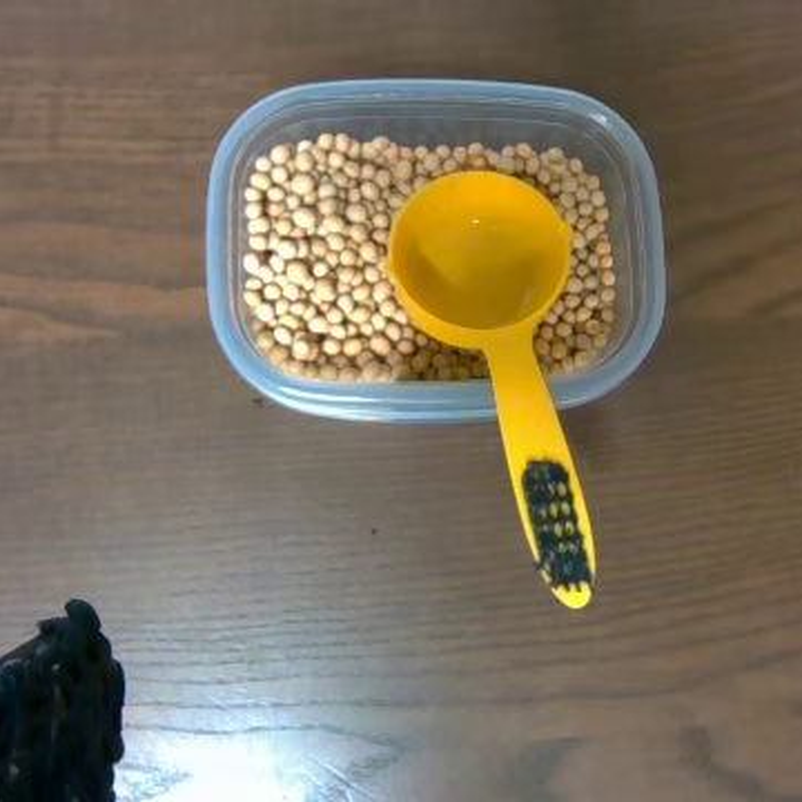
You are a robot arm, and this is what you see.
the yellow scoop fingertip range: 19.6 centimeters
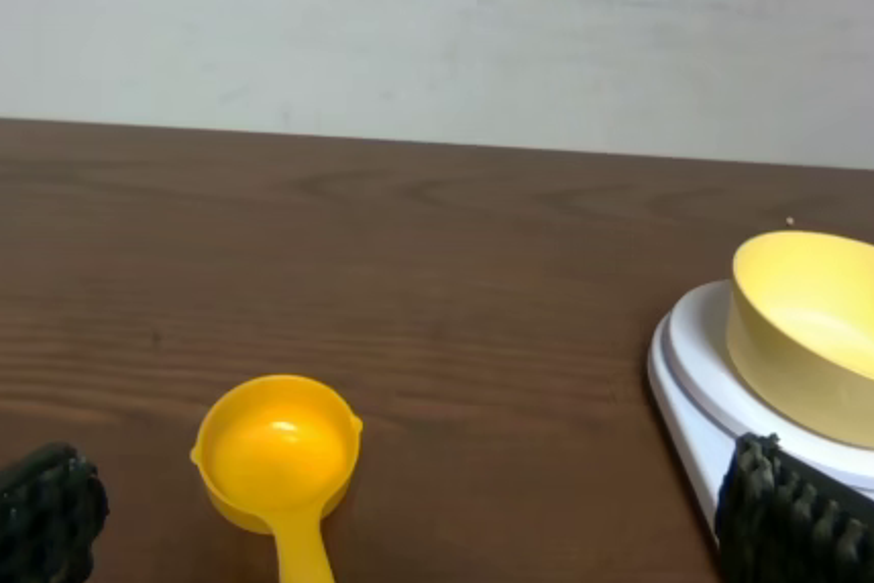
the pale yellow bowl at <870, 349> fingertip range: 33.5 centimeters
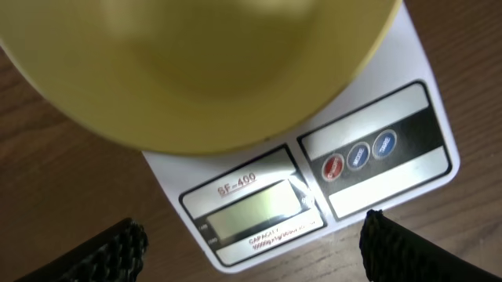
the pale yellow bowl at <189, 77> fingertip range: 7.2 centimeters
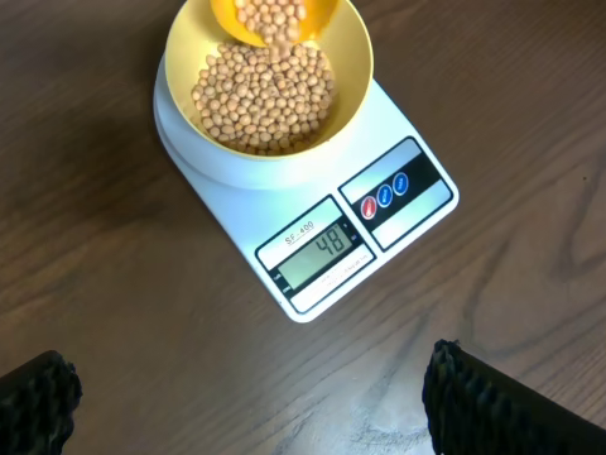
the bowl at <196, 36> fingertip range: 21.5 centimeters
